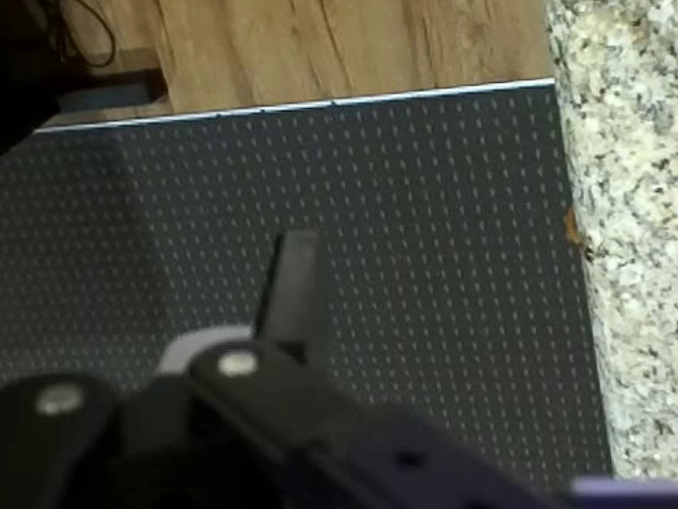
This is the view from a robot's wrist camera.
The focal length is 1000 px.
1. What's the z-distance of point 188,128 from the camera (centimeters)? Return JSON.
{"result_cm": 157}
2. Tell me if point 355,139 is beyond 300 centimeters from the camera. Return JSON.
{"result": false}
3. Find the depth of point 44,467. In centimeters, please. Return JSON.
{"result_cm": 10}
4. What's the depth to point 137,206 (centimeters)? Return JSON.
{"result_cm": 169}
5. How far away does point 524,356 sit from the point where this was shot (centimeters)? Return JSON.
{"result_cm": 161}
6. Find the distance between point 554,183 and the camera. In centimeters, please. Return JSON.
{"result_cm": 142}
